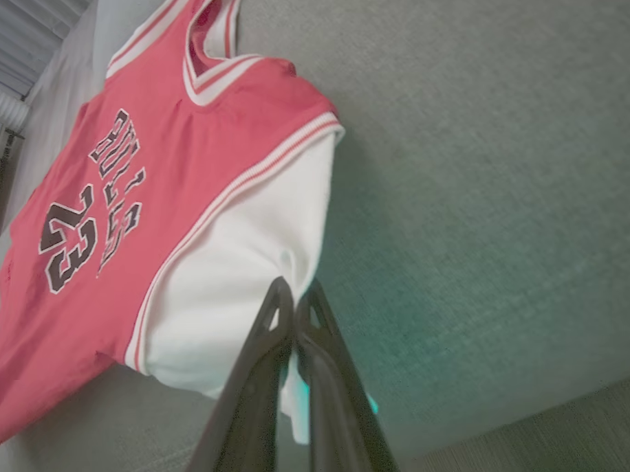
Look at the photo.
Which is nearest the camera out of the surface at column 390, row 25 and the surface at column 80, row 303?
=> the surface at column 390, row 25
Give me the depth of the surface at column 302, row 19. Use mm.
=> 224 millimetres
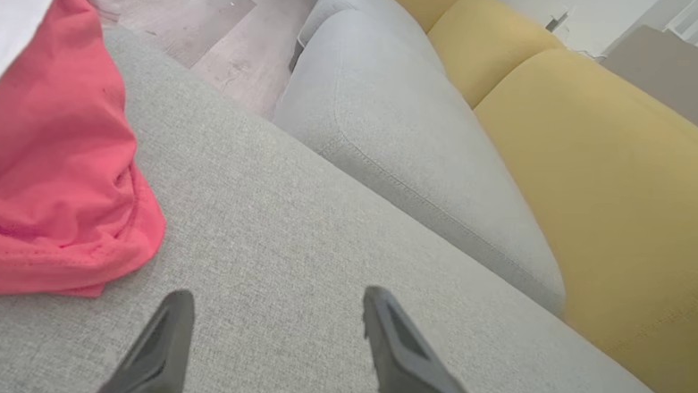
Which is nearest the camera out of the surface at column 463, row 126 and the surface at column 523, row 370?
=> the surface at column 523, row 370
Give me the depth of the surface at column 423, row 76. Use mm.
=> 1234 millimetres
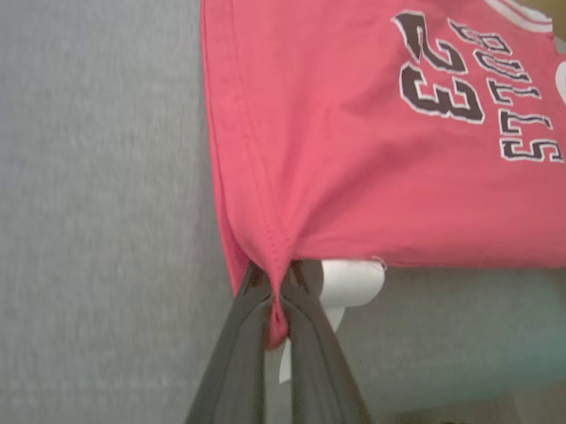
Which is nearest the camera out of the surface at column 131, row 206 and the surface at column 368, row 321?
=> the surface at column 131, row 206
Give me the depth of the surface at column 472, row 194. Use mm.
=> 171 millimetres
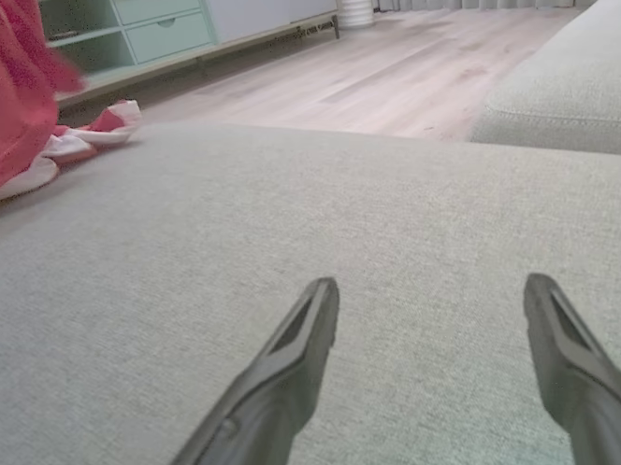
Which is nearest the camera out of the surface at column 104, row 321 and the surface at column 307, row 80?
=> the surface at column 104, row 321
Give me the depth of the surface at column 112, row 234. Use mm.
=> 316 millimetres
